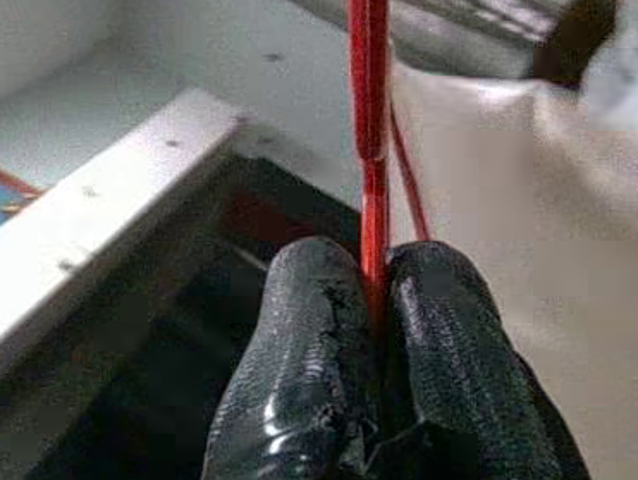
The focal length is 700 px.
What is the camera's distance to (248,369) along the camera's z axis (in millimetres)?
69

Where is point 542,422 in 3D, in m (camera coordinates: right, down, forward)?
(0.021, 0.017, 0.065)

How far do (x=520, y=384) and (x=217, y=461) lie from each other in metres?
0.029

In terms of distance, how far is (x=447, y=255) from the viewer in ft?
0.274

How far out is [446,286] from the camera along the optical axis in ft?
0.254

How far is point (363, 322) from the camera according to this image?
7.3 centimetres

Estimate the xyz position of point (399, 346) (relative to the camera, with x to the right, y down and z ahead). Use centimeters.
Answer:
(0.9, 1.1, 7.4)

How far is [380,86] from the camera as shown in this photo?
0.262ft

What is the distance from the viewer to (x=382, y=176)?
0.088m

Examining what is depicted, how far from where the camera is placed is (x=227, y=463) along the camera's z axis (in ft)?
0.203

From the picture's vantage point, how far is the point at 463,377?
0.067 m

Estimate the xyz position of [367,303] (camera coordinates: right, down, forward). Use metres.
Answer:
(0.005, 0.007, 0.079)

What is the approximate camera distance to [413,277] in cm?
8.0
